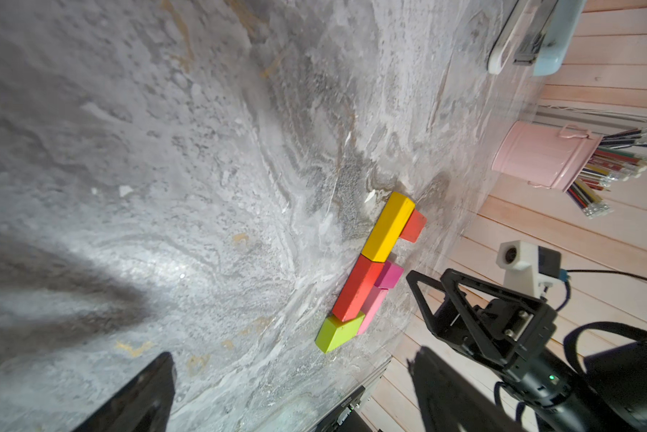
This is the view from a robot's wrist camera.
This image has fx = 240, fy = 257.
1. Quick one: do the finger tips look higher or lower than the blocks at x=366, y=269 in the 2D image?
lower
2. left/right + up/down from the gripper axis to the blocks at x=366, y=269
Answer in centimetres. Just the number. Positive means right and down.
(6.4, 4.6)
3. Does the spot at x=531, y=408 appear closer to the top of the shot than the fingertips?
no
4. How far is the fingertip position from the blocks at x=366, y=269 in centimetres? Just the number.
13.8
